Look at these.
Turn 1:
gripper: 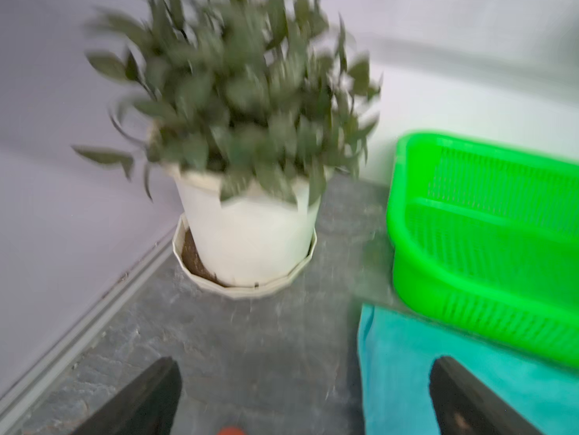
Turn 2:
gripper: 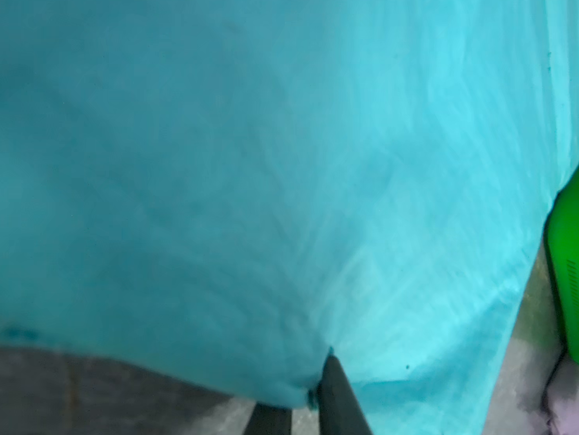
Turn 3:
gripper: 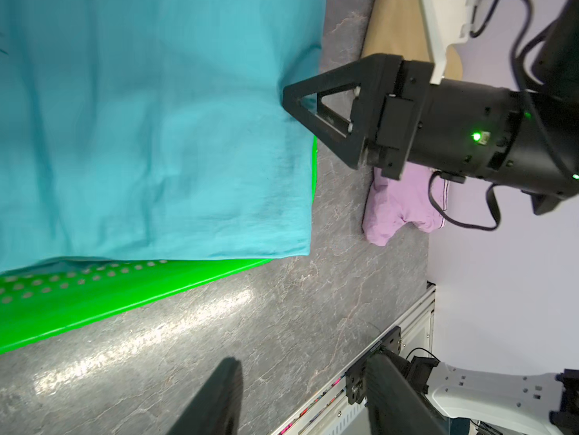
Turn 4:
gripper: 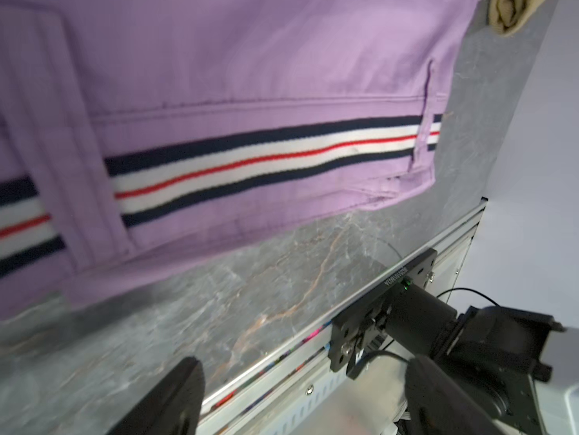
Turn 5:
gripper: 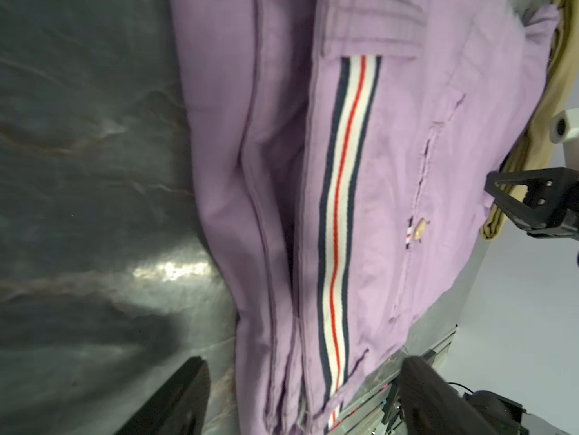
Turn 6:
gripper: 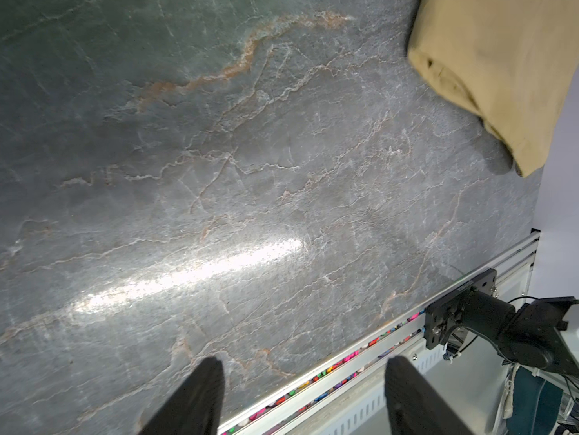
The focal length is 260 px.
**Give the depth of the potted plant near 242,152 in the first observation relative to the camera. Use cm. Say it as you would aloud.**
Fourteen centimetres.

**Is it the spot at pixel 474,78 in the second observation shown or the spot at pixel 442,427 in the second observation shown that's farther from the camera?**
The spot at pixel 442,427 in the second observation shown.

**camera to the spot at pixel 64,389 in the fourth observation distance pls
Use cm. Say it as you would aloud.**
Ten centimetres.

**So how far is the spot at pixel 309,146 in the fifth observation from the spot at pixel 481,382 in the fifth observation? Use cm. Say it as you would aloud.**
Seventy-nine centimetres.

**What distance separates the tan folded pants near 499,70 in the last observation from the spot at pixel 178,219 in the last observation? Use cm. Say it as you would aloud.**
Thirty-eight centimetres.

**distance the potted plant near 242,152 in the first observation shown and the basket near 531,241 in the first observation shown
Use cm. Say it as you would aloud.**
Forty-three centimetres.

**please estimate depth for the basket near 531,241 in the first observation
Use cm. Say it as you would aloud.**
Thirty-six centimetres.

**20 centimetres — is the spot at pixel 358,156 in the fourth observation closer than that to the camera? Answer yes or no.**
Yes.

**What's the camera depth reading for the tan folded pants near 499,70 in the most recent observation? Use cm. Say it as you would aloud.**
Thirty centimetres.

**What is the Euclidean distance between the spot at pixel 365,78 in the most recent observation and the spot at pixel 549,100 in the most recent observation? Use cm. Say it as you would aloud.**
Thirty-six centimetres.

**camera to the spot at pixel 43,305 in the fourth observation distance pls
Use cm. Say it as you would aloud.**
Nine centimetres.

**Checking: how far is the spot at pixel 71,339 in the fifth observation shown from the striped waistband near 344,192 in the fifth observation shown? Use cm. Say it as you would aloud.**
Ten centimetres.

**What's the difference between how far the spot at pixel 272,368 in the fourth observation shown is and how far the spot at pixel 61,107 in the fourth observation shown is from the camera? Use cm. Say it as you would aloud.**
Thirteen centimetres.

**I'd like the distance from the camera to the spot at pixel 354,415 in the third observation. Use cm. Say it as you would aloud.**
Fifty-three centimetres.

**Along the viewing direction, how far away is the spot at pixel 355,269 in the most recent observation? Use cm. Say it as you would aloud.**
Twenty-eight centimetres.

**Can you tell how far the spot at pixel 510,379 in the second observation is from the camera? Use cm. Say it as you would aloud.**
Twenty-six centimetres.

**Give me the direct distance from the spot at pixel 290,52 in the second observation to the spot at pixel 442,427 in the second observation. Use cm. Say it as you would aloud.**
Fifteen centimetres.

